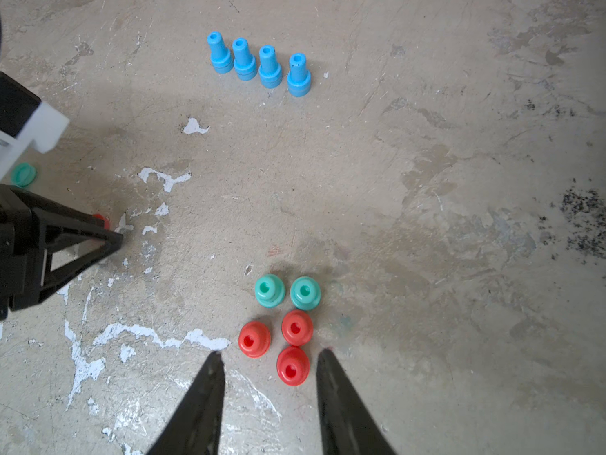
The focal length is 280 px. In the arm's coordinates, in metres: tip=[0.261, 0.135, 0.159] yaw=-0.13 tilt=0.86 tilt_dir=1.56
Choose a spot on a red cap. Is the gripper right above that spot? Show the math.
Red cap: pixel (292, 358)
Spot straight below the gripper: (291, 347)
Gap right in the picture ≈ 0.002 m
Gap up in the picture ≈ -0.007 m
Picture right, in the arm's axes = (cos(yaw), sin(yaw)) = (cos(-0.13), sin(-0.13)) = (0.992, -0.130)
Picture up, in the arm's axes = (-sin(yaw), cos(yaw)) = (0.130, 0.992)
Move = gap right × picture right + gap up × picture up = 0.002 × (0.992, -0.130) + (-0.007) × (0.130, 0.992) = (0.001, -0.007) m
Goal = tip + move = (0.261, 0.135) + (0.001, -0.007) = (0.262, 0.128) m
Length of the move = √(0.001² + (-0.007)²) = 0.007 m
Lined up (within 0.02 m)? 0.007 < 0.02, so yes
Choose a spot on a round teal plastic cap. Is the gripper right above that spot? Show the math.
Round teal plastic cap: pixel (306, 290)
Spot straight below the gripper: (291, 347)
Gap right in the picture ≈ 0.013 m
Gap up in the picture ≈ 0.038 m
Picture right, in the arm's axes = (cos(yaw), sin(yaw)) = (cos(-0.13), sin(-0.13)) = (0.992, -0.130)
Picture up, in the arm's axes = (-sin(yaw), cos(yaw)) = (0.130, 0.992)
Move = gap right × picture right + gap up × picture up = 0.013 × (0.992, -0.130) + 0.038 × (0.130, 0.992) = (0.018, 0.036) m
Goal = tip + move = (0.261, 0.135) + (0.018, 0.036) = (0.279, 0.171) m
Length of the move = √(0.018² + 0.036²) = 0.040 m
Lined up (within 0.02 m)? 0.040 ≥ 0.02, so no
